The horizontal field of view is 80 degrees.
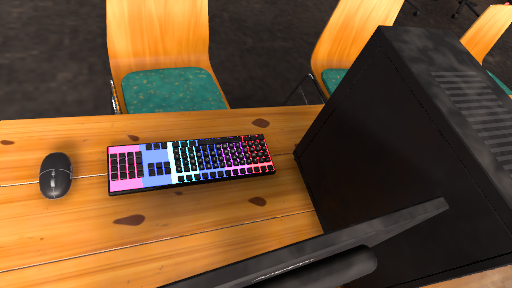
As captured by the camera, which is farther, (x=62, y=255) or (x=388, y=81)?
(x=62, y=255)

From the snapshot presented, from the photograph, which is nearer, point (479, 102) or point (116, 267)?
point (479, 102)

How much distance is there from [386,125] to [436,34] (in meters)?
0.217

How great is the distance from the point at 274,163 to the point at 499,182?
55.6cm

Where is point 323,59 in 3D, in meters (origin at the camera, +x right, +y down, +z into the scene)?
(0.381, -0.477, 1.713)

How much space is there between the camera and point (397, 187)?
549 mm

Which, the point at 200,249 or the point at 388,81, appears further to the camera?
the point at 200,249

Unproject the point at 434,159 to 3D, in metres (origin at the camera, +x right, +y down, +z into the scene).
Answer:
(0.280, 0.024, 0.475)

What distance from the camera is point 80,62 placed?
184.6cm

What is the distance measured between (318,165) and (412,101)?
321 millimetres

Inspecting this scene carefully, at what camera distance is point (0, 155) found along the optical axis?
69.8cm

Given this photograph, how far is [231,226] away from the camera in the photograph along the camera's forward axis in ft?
2.463

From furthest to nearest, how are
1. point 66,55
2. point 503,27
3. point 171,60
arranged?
point 503,27 > point 66,55 > point 171,60

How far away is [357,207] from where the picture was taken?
2.150 ft

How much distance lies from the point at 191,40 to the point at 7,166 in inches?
36.30

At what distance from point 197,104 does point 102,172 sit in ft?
1.969

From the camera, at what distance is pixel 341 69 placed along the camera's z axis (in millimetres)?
1710

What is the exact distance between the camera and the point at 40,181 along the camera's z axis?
0.660 metres

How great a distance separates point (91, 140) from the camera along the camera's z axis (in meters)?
0.778

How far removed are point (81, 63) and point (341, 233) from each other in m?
1.975

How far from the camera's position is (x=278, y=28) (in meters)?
2.602

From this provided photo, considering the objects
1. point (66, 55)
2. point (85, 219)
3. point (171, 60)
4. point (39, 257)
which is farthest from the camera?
point (66, 55)

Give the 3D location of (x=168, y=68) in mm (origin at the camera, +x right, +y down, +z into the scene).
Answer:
(-395, -341, 1370)
